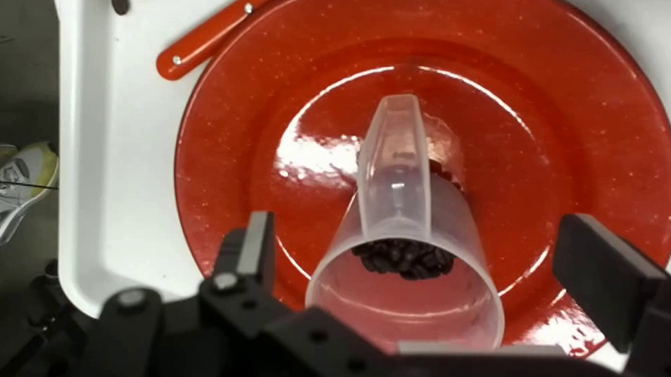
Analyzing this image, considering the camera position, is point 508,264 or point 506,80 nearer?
point 506,80

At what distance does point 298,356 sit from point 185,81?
24.1 cm

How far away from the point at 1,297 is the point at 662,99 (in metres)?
1.747

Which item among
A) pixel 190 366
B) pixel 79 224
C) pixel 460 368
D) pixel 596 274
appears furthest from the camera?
pixel 79 224

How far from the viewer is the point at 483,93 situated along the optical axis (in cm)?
26.0

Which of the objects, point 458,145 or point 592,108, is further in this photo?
point 458,145

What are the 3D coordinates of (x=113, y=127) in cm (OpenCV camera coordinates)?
(-13.9, -3.8, 31.7)

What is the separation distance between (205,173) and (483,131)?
0.155m

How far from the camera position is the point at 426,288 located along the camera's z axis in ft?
0.984

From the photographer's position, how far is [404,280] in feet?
1.002

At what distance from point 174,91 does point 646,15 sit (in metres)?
0.245

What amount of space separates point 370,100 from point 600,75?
0.352 ft

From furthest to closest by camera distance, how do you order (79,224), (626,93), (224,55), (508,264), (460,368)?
(79,224), (508,264), (224,55), (626,93), (460,368)

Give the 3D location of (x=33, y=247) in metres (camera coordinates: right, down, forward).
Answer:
(-0.839, 0.165, 1.406)

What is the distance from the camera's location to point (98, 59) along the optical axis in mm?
290

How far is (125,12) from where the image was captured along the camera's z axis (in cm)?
28.0

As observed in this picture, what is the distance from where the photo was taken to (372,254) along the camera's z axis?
297 millimetres

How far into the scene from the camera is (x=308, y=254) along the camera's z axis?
32.5cm

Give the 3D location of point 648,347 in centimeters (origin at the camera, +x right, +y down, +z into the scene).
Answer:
(5.4, 2.7, 9.2)

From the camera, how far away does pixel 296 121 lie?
28.6 cm

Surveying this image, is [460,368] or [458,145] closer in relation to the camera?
[460,368]

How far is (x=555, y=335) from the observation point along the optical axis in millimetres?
297

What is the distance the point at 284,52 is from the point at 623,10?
0.159 m
